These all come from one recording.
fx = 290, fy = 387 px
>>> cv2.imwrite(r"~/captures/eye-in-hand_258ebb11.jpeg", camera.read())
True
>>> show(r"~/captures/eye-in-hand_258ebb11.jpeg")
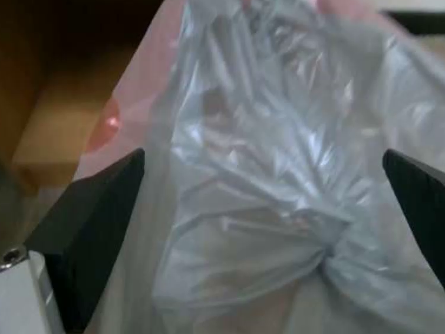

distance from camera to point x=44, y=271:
7 cm
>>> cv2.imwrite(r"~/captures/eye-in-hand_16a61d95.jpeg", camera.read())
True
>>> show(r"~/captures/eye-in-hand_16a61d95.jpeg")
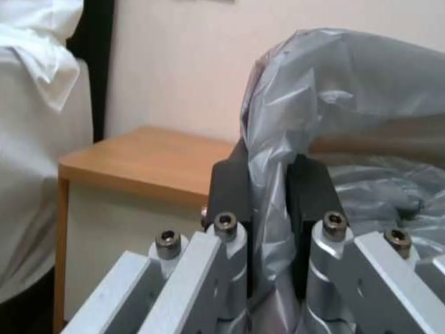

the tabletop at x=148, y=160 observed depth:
41 cm
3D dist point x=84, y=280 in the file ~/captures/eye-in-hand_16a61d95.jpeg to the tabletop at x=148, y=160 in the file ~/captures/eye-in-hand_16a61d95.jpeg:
14 cm
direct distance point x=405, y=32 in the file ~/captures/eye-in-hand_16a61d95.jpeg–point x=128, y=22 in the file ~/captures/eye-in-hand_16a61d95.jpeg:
61 cm
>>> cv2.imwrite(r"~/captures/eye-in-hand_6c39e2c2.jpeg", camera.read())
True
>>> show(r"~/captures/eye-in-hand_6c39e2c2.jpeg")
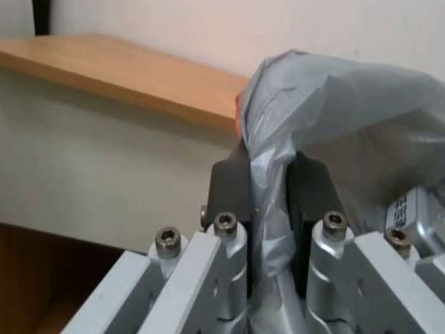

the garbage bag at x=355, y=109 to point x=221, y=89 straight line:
33 cm
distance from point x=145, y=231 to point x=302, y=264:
30 cm
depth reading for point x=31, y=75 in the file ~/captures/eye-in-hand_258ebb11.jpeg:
46 cm
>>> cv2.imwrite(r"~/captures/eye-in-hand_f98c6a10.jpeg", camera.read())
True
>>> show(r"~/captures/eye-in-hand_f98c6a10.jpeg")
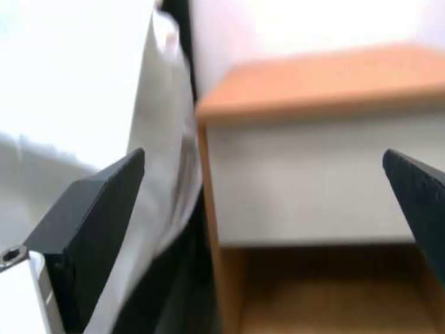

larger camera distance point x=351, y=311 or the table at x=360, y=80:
point x=351, y=311
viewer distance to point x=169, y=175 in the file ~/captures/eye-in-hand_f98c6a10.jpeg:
28 cm
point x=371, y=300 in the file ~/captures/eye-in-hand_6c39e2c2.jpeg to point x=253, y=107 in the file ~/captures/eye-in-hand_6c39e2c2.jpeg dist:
8 cm
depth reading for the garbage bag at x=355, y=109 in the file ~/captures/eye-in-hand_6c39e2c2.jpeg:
13 cm
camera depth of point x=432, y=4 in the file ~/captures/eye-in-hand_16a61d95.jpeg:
60 cm
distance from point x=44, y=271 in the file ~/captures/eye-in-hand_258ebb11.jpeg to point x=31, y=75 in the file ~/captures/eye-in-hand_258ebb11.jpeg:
48 cm
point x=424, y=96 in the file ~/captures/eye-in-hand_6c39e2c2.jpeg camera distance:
13 cm
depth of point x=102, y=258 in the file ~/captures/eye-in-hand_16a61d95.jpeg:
37 cm
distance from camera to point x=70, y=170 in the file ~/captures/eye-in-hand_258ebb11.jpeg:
45 cm
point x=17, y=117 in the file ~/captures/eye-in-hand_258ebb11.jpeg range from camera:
44 cm
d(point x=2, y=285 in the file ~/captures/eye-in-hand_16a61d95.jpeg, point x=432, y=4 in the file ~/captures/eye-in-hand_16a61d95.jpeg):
85 cm
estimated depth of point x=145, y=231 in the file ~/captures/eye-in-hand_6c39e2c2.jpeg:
37 cm
